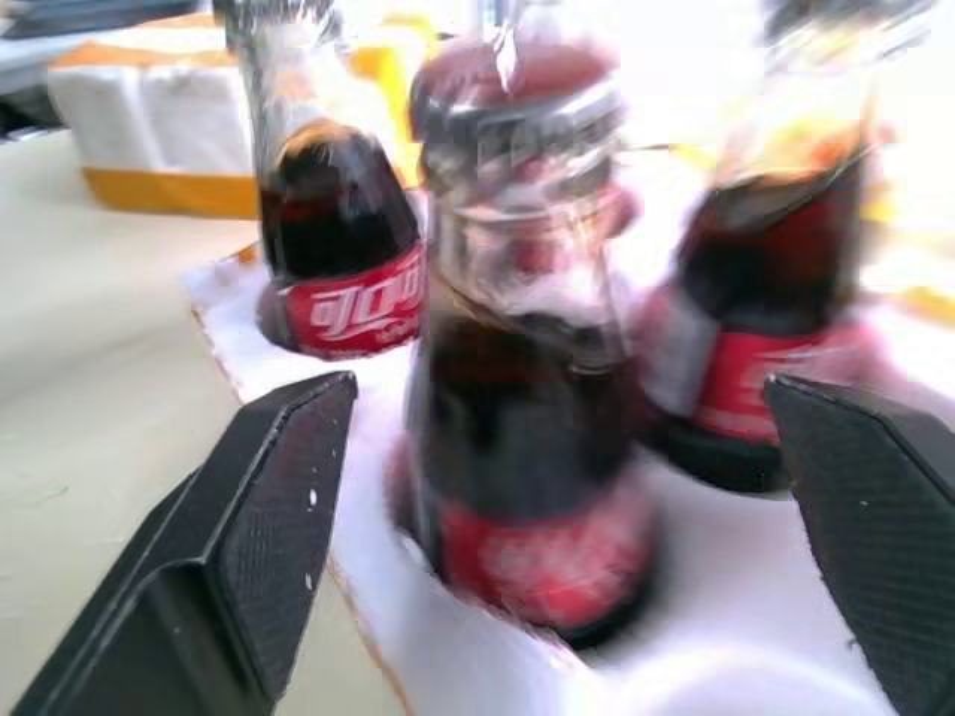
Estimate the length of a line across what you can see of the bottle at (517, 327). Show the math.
Actual span ≈ 3.4 cm
Edges: (423, 335), (616, 319)
Span in pixels = √((616 − 423)² + (335 − 319)²) = 194 px
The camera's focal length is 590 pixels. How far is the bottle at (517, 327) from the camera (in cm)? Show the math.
Distance from the camera = focal length × actual span / span in pixels = 590 × 3.4 / 194 = 10.3 cm
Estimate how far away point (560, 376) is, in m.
0.099
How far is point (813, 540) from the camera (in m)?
0.086
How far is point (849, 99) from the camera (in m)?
0.116
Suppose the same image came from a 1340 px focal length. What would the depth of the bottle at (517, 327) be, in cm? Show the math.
Distance from the camera = focal length × actual span / span in pixels = 1340 × 3.4 / 194 = 23.5 cm
